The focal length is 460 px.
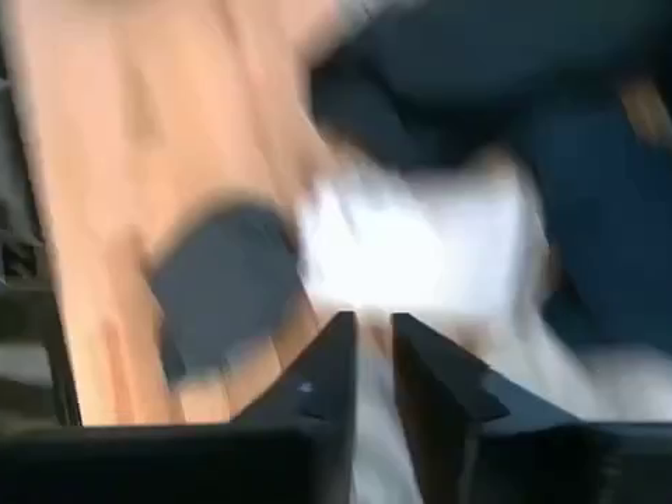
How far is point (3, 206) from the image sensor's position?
396mm

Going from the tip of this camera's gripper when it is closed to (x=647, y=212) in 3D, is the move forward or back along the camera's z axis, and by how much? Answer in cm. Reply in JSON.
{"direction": "forward", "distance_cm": 14.0}

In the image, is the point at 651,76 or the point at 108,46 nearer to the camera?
the point at 651,76

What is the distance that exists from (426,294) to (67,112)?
36.2cm

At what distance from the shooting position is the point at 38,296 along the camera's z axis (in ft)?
1.30

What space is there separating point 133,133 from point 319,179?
17.7 cm

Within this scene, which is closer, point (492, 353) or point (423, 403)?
point (423, 403)

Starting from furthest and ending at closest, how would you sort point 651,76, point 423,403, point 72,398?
point 72,398 → point 651,76 → point 423,403

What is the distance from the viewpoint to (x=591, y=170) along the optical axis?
0.837 ft

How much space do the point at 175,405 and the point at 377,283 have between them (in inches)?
7.44

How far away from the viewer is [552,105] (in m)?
0.27

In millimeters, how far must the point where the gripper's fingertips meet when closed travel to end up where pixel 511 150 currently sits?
222

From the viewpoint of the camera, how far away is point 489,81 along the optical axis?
274 mm

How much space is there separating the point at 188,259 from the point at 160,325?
3.23 inches

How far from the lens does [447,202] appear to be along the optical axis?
32.9 cm

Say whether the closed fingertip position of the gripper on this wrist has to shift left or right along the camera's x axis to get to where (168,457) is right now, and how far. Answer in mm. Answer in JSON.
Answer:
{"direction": "left", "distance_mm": 24}

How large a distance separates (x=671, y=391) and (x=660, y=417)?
18mm

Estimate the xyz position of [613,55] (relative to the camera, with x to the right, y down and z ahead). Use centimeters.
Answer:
(16.3, -11.6, 26.4)

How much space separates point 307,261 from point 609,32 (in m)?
0.24

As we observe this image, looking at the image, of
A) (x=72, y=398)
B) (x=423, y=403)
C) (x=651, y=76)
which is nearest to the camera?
(x=423, y=403)

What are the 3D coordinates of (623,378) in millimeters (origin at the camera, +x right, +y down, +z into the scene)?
(187, 82, 291)

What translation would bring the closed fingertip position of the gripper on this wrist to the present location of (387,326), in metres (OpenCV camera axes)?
(0.026, 0.035, 0.219)

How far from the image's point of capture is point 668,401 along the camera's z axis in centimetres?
28.4

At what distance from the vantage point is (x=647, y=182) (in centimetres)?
25.2

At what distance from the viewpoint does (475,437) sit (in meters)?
0.06

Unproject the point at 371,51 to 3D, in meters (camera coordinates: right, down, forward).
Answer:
(0.023, -0.127, 0.286)
